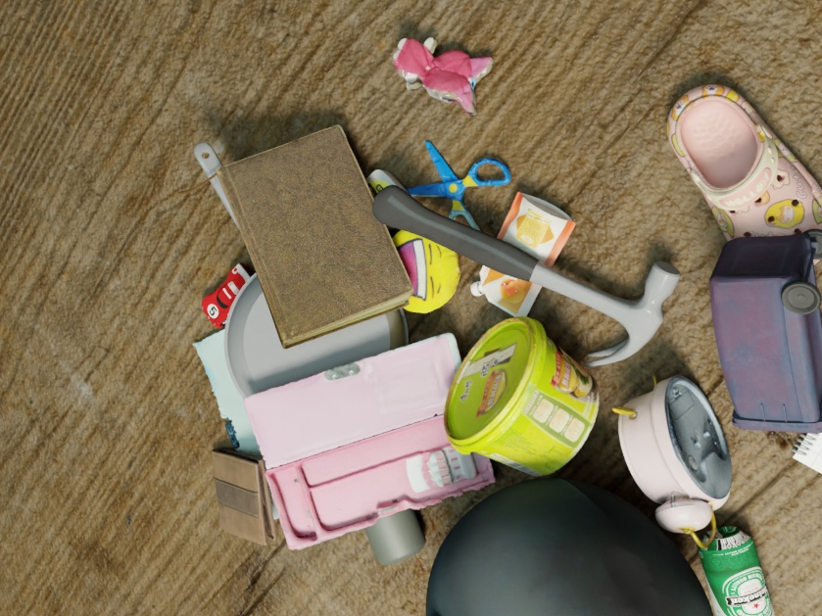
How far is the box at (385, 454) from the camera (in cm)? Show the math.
Edges: (251, 426), (460, 357)
Physical size ≈ 23.2 cm
Size in pixels = √((460 − 251)² + (426 − 357)²) = 220 px
Focal length ≈ 900 px
Depth = focal length × physical size ÷ size in pixels = 900 × 23.2 ÷ 220 = 94.9 cm
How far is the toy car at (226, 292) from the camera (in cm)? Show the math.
Edges: (242, 264), (209, 322)
Physical size ≈ 8.0 cm
Size in pixels = √((242 − 209)² + (322 − 264)²) = 67 px
Depth = focal length × physical size ÷ size in pixels = 900 × 8.0 ÷ 67 = 107.5 cm
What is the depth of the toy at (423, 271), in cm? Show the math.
Edges: (421, 236), (421, 314)
Physical size ≈ 8.3 cm
Size in pixels = 314 − 236 = 78 px
Depth = focal length × physical size ÷ size in pixels = 900 × 8.3 ÷ 78 = 95.8 cm
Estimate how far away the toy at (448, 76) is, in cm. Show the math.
Edges: (398, 42), (487, 75)
Physical size ≈ 9.8 cm
Size in pixels = √((487 − 398)² + (75 − 42)²) = 95 px
Depth = focal length × physical size ÷ size in pixels = 900 × 9.8 ÷ 95 = 92.8 cm
